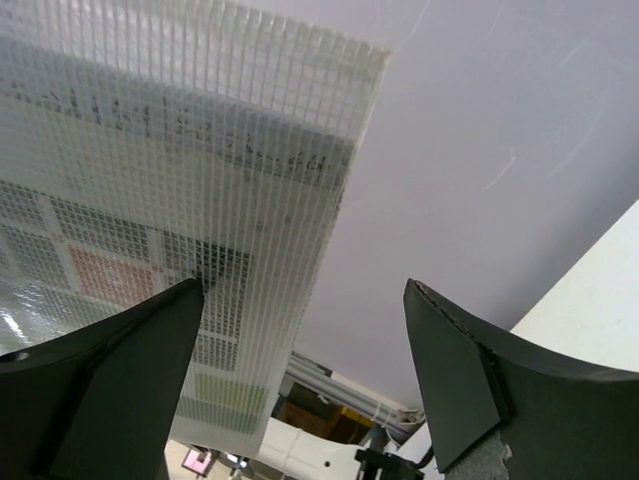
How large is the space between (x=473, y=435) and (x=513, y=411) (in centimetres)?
2.1

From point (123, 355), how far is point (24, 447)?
28 millimetres

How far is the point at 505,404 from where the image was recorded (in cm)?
7.1

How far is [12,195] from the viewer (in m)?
0.135

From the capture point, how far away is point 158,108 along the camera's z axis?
105mm

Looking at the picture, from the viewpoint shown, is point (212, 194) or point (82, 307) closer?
point (212, 194)

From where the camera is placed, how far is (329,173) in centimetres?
11.2

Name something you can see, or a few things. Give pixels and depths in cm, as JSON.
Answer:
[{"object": "pouch", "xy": [151, 180], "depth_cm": 12.3}]

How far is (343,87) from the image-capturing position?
97 millimetres

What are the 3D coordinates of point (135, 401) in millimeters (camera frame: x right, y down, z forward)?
(-45, 38, 95)

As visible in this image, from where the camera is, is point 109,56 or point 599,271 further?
point 599,271

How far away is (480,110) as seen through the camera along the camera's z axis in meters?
0.497

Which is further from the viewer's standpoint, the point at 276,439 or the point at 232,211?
the point at 276,439

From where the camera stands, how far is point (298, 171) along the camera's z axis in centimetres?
11.2

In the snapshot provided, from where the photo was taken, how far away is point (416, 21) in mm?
470

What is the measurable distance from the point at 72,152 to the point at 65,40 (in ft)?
0.110

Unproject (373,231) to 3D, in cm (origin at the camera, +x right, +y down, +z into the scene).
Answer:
(8.9, -2.3, 64.2)

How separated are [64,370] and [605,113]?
571 mm
